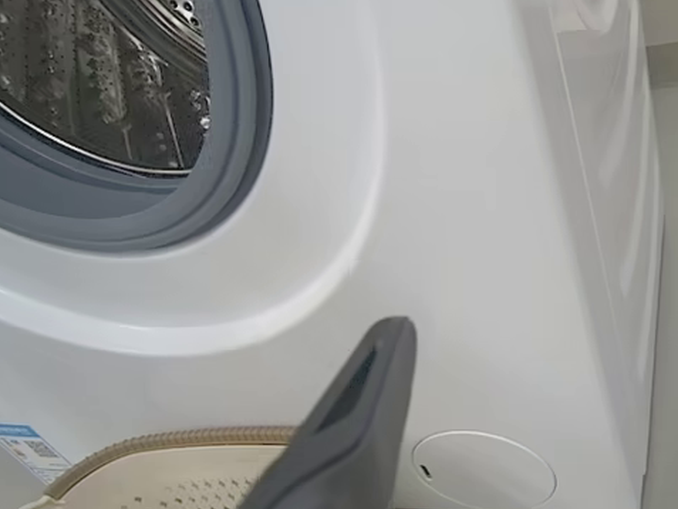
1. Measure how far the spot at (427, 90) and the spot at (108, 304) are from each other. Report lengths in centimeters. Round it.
32
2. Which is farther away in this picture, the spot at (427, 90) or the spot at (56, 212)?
spot at (56, 212)
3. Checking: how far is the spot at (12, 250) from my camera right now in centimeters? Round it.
55
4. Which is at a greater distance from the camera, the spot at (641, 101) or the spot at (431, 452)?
spot at (641, 101)
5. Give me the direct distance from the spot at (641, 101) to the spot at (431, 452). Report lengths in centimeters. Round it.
36
